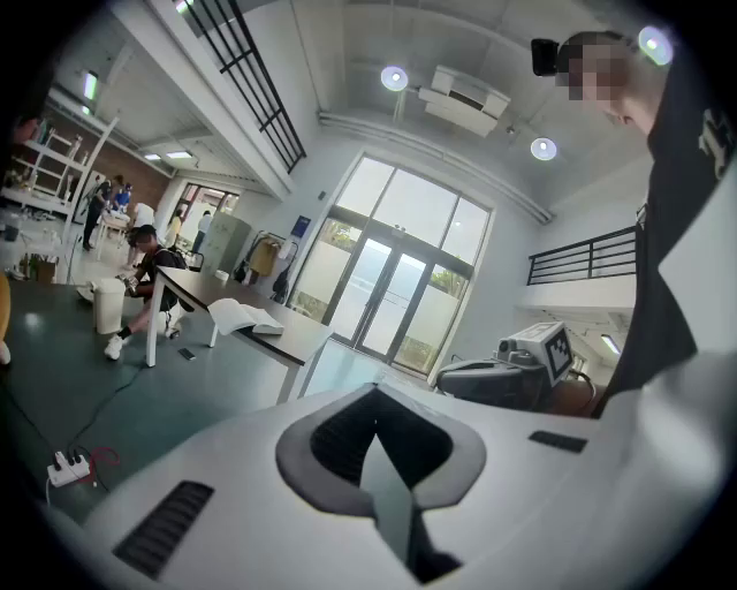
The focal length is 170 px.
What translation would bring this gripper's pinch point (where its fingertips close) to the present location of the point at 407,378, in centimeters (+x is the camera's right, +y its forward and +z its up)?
(69.3, 321.8, -159.2)

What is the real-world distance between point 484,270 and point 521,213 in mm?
2090

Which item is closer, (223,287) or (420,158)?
(223,287)

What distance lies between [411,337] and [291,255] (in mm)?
3039

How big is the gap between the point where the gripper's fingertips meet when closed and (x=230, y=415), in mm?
1474

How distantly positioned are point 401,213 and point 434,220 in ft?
2.631

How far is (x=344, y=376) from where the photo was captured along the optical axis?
249.7 centimetres

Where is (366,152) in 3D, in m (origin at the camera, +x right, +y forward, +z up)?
(-0.152, 3.747, 3.774)

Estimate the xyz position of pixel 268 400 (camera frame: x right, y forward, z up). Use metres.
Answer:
(-0.885, 1.232, -0.876)

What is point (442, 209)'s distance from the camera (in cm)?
376.4

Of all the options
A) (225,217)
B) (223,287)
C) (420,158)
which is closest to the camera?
(223,287)

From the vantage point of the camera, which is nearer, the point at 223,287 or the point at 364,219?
the point at 223,287

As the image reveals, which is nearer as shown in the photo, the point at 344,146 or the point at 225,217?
the point at 225,217

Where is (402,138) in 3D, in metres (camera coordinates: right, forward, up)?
(0.696, 3.199, 3.720)

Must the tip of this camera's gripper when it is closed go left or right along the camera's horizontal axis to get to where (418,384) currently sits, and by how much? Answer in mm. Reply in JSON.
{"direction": "right", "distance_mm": 924}

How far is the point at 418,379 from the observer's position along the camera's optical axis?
11.490ft

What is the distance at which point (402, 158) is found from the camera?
353.5 centimetres

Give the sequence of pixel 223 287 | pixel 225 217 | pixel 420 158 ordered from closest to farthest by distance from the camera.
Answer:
1. pixel 223 287
2. pixel 225 217
3. pixel 420 158

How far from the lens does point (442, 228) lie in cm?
375.0

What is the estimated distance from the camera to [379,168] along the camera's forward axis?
3.806 metres

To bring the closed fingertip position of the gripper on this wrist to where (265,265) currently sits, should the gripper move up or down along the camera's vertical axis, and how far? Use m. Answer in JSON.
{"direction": "up", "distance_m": 0.716}

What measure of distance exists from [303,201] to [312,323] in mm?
3314

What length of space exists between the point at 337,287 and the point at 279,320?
2.695 meters

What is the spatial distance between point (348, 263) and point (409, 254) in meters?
1.355

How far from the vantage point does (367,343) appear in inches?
145.86

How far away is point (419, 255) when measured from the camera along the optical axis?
3.717 metres

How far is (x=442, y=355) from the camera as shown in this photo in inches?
135.21
